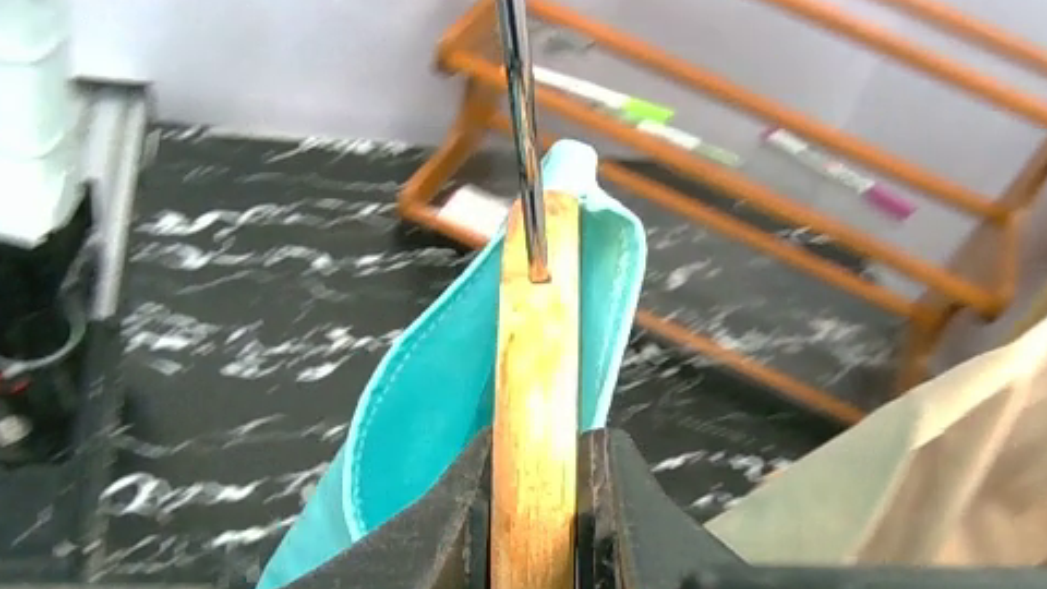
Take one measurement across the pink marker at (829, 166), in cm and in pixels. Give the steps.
True size ≈ 13.6 cm
Endpoints: (768, 131), (909, 214)
Size in the image = √((909 - 768)² + (214 - 131)²) = 164 px
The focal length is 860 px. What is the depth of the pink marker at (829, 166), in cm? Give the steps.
Depth = focal length × true size / size in the image = 860 × 13.6 / 164 = 71.3 cm
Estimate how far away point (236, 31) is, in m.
0.775
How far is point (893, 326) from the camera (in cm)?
85.8
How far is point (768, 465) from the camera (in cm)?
70.8
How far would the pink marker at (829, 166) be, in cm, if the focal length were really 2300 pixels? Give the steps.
Depth = focal length × true size / size in the image = 2300 × 13.6 / 164 = 190.7 cm
